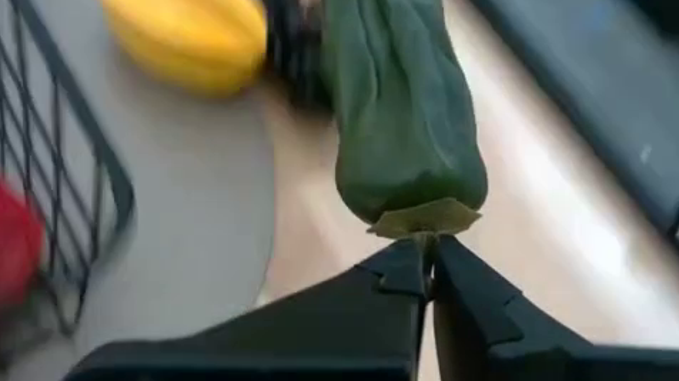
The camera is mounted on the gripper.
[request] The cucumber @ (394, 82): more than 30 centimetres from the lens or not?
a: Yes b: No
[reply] b
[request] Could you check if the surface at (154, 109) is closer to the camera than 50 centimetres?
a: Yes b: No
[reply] a
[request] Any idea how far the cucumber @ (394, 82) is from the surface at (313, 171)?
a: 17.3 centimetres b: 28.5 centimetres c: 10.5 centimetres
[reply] a
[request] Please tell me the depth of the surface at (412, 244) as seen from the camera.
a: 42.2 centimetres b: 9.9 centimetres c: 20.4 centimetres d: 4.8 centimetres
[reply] b
